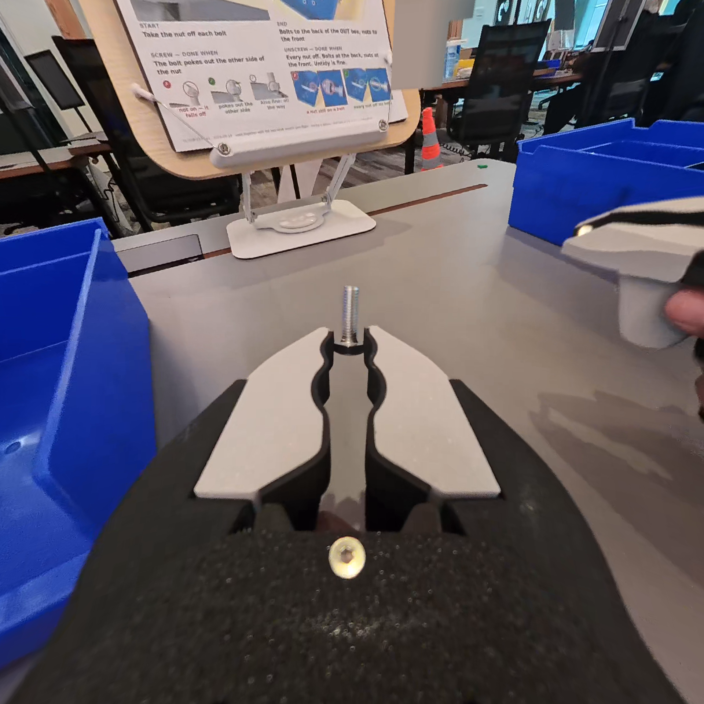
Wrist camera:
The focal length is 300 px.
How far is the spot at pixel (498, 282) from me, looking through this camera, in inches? It's 12.9 inches away.
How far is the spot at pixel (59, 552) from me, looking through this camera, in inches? It's 6.5 inches away.
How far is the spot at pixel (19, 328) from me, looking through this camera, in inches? It's 11.1 inches away.
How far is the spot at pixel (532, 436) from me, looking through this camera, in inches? It's 7.7 inches away.
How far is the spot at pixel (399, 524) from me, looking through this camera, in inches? It's 6.4 inches away.
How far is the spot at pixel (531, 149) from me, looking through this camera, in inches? It's 15.0 inches away.
